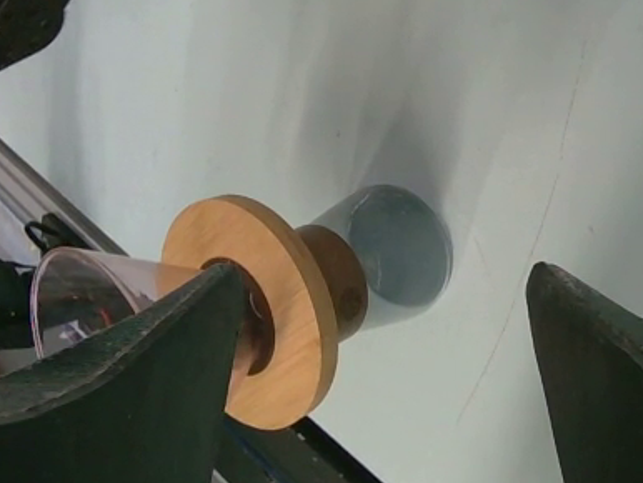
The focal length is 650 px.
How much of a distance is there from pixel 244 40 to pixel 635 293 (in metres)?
0.33

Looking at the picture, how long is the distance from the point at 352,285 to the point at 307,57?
0.608 feet

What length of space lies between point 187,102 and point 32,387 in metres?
0.49

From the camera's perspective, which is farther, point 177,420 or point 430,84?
point 430,84

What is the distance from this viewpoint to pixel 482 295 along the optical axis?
40.1 centimetres

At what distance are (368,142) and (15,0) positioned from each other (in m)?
0.22

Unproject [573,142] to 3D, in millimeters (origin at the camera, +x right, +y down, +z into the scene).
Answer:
(135, -53, 336)

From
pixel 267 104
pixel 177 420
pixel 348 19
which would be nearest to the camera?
pixel 177 420

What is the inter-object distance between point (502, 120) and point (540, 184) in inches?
1.66

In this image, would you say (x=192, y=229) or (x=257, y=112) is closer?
(x=192, y=229)

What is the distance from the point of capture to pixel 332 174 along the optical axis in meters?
0.46

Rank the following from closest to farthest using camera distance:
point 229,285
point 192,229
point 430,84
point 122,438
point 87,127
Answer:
point 122,438
point 229,285
point 192,229
point 430,84
point 87,127

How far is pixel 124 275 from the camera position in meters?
0.27

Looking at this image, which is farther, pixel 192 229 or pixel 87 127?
pixel 87 127

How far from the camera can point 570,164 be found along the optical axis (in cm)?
34.0

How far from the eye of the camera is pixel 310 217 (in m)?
0.49

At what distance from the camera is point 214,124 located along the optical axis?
0.54 metres

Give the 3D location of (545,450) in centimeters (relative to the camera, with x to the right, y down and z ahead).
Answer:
(13.9, 13.0, 39.8)

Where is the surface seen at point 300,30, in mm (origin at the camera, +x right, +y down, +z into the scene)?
(-14, -146, 448)

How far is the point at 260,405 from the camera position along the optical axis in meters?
0.34

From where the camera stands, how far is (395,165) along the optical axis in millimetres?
421

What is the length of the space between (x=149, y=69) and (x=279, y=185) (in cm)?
17.7

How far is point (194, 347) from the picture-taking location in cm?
11.7
